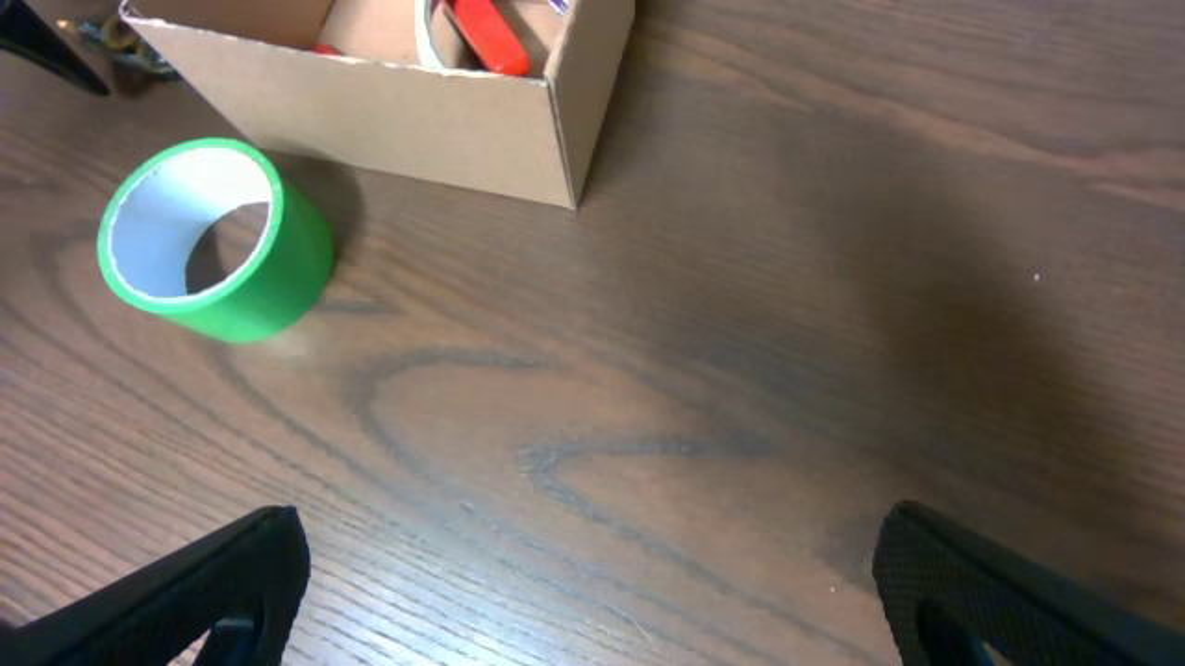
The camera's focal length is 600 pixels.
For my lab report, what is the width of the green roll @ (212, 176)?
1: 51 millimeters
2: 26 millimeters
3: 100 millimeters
3
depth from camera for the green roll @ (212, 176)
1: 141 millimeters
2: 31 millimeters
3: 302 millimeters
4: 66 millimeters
3
